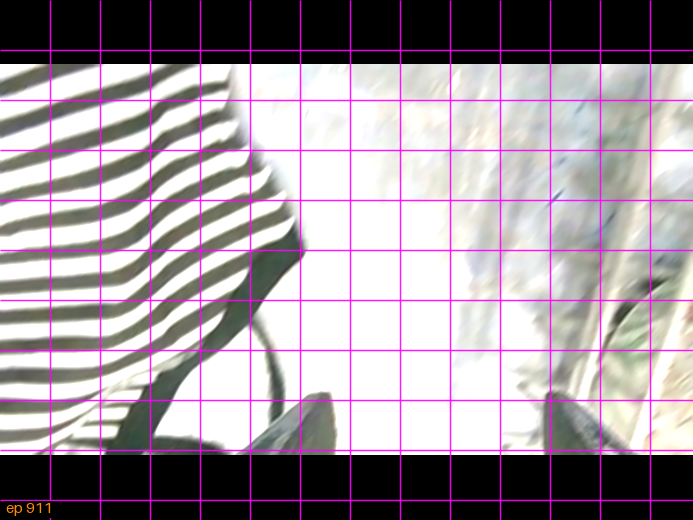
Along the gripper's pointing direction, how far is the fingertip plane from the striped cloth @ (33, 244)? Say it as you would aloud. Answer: Six centimetres.
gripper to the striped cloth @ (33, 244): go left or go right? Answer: Left.
